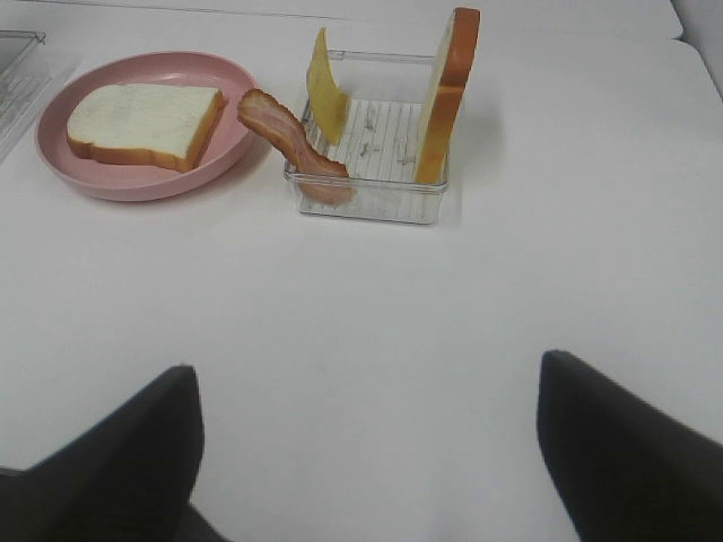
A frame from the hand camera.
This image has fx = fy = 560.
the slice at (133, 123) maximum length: 134 millimeters
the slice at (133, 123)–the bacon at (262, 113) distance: 153 millimeters
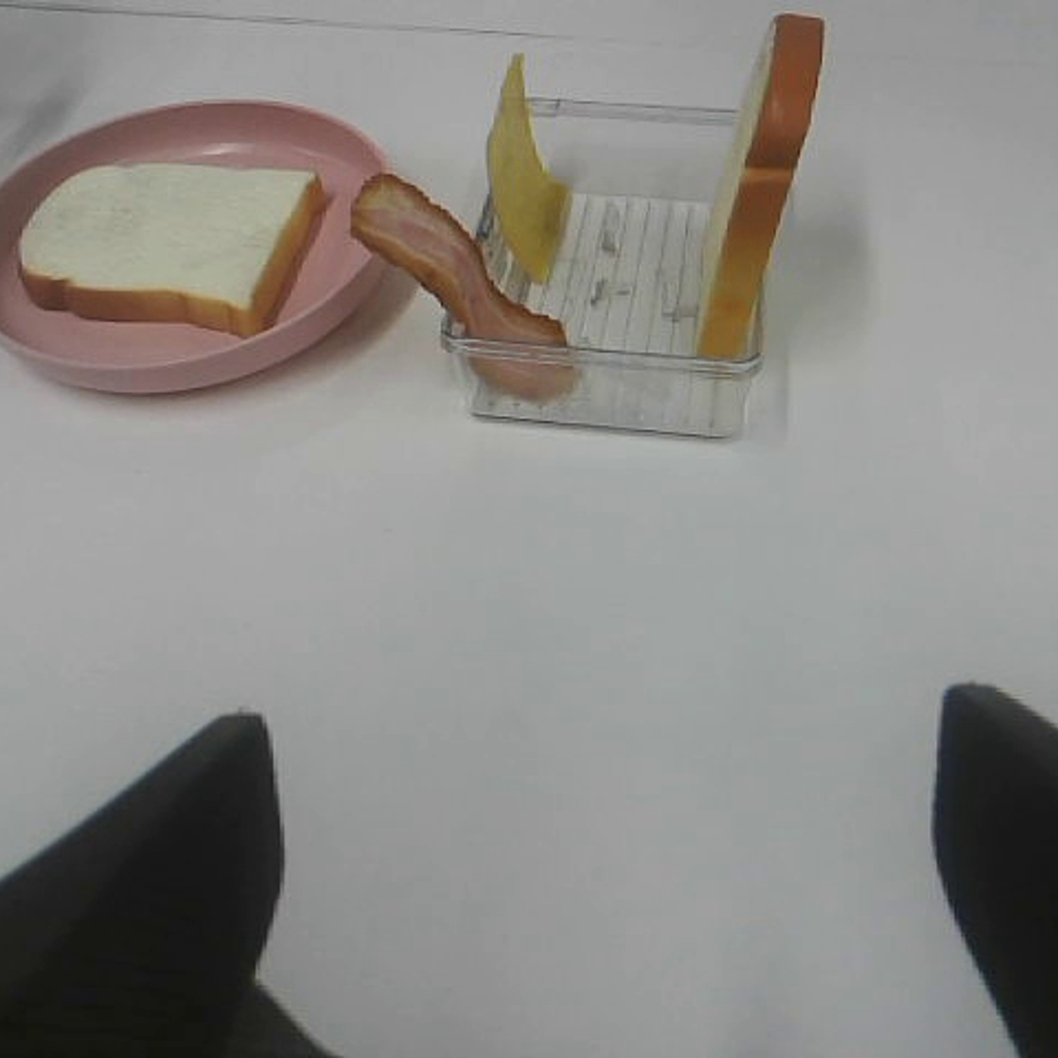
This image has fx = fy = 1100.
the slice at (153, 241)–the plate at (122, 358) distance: 60 millimeters
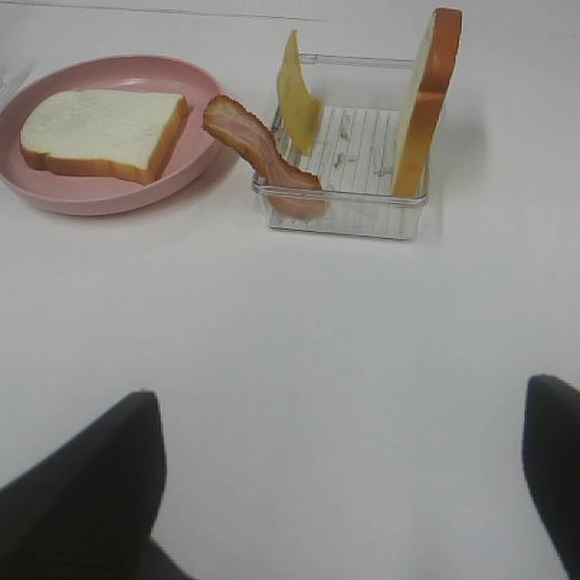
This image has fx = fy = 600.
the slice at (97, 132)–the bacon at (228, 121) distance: 149 millimeters
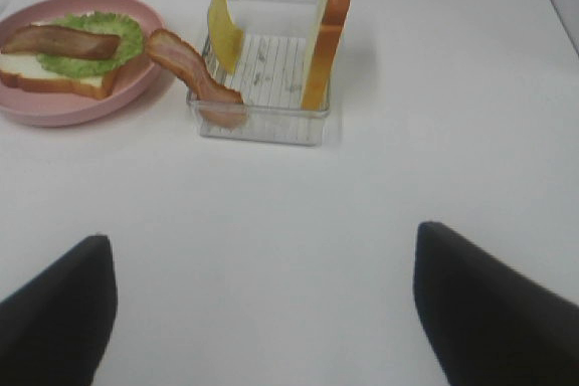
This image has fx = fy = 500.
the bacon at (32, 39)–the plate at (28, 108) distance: 83 millimeters
